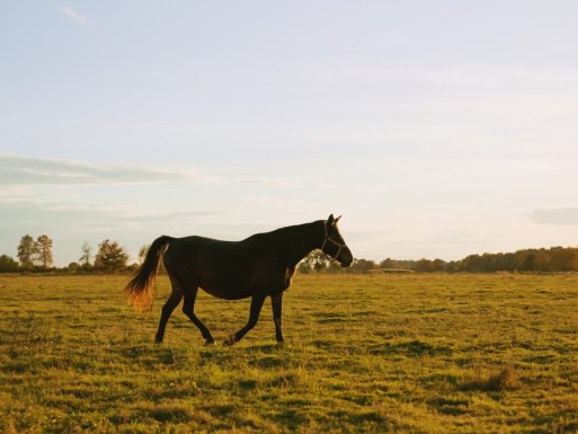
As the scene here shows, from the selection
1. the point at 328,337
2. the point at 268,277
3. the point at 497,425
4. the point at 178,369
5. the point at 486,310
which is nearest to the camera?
the point at 497,425

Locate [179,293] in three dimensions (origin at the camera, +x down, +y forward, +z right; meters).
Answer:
(1.69, 14.05, -2.41)

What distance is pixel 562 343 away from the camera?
15939mm

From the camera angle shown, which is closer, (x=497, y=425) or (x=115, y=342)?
(x=497, y=425)

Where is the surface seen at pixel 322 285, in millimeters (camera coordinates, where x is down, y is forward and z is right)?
(4872, 45319, 2384)

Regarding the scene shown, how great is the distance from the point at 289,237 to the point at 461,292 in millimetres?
24338

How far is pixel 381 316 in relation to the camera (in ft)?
74.4

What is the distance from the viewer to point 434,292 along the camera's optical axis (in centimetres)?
3583

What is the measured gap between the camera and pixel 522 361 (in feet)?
43.9

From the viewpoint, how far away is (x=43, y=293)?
36.5 metres

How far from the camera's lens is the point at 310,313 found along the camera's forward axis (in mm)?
23728

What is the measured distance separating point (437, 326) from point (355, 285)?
25.2 metres

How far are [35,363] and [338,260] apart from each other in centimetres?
653

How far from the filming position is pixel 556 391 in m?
10.4

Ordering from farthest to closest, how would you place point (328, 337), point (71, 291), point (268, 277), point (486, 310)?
point (71, 291), point (486, 310), point (328, 337), point (268, 277)

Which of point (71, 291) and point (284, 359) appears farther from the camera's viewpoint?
point (71, 291)

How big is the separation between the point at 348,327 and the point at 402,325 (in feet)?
6.20

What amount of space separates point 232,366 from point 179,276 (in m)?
3.17

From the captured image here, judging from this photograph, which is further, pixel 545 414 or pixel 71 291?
pixel 71 291

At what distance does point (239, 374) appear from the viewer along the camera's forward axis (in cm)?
1064

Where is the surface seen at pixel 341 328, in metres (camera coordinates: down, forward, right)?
(3.28, 18.85, 1.55)

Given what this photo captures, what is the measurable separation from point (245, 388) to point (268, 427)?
216 centimetres

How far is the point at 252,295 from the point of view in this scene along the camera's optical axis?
1382 centimetres
